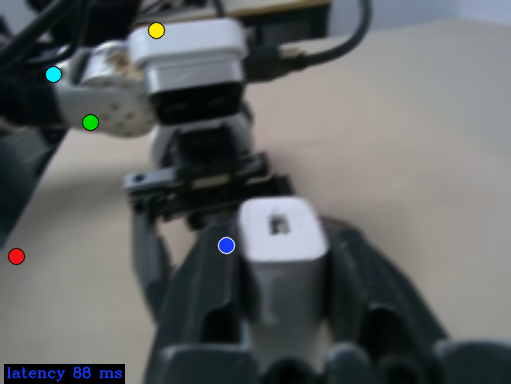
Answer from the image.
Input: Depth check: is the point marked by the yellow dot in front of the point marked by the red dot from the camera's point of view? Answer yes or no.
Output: yes
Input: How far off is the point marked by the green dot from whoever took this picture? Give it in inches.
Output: ~9.3 in
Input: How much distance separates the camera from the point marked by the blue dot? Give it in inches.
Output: ~2.9 in
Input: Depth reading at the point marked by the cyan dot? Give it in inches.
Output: ~8.6 in
